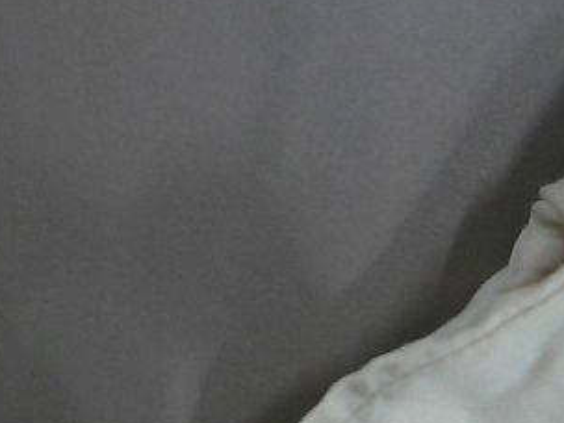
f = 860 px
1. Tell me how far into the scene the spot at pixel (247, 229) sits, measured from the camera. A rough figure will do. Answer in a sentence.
Measured from the camera, the spot at pixel (247, 229) is 16 cm away.
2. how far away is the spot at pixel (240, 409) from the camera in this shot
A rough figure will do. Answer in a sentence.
The range from the camera to the spot at pixel (240, 409) is 16 cm.
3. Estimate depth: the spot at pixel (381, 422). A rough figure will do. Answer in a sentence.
In this image, the depth of the spot at pixel (381, 422) is roughly 16 cm.
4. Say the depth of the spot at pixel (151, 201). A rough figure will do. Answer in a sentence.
In this image, the depth of the spot at pixel (151, 201) is roughly 15 cm.
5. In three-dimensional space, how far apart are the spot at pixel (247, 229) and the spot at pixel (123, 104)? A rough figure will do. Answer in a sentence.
The distance from the spot at pixel (247, 229) to the spot at pixel (123, 104) is 3 cm.
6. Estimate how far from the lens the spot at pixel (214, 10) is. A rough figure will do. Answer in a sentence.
The distance from the camera to the spot at pixel (214, 10) is 15 cm.
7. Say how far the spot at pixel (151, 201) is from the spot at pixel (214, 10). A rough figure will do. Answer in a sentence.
The spot at pixel (151, 201) and the spot at pixel (214, 10) sit about 4 cm from each other.
